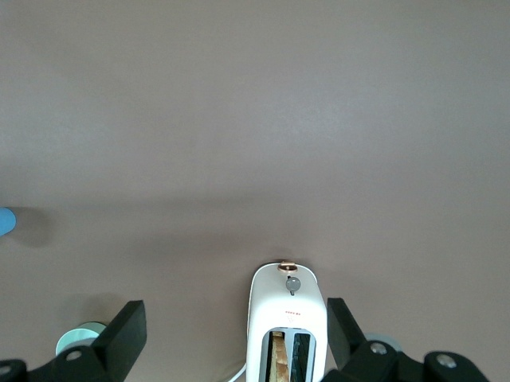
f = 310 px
**Question:** Is the toaster left or right of the gripper, and by how much? [cm]
**Answer:** 6.5 to the right

**Question:** How far does the TCP still need to travel forward to reach the level of the toaster? [cm] Leave out the unit.
**Answer:** 31.9

**Question:** Gripper-frame vertical error to the toaster? [cm]
**Answer:** 17.7 down

